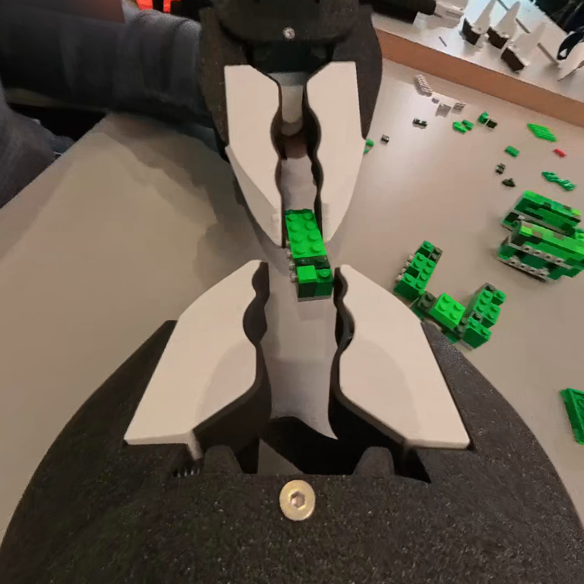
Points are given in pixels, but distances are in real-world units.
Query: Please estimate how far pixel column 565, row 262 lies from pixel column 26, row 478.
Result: About 34.9 cm.
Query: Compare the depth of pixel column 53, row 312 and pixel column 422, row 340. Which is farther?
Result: Pixel column 53, row 312.
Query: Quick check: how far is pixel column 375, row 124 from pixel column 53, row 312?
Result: About 34.9 cm.
